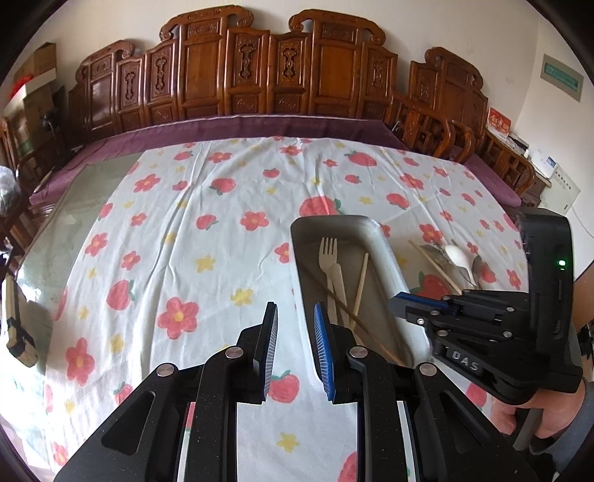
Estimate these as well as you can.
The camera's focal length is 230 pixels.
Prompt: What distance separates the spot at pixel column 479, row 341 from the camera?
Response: about 0.103 m

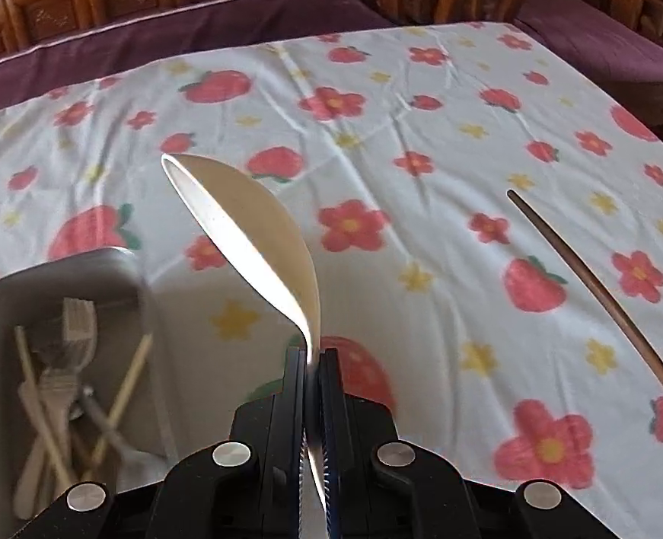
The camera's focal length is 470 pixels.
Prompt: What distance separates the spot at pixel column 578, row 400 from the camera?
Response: about 0.265 m

